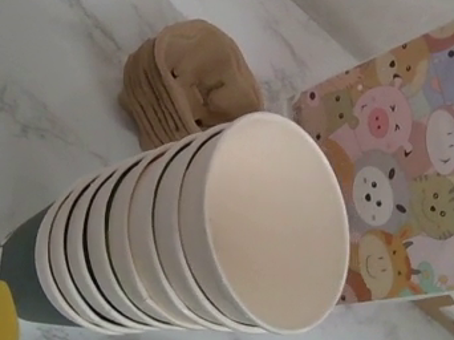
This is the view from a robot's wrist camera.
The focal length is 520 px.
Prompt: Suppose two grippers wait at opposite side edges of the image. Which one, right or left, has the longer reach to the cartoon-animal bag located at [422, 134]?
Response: left

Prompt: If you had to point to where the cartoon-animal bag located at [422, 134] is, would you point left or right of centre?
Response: right

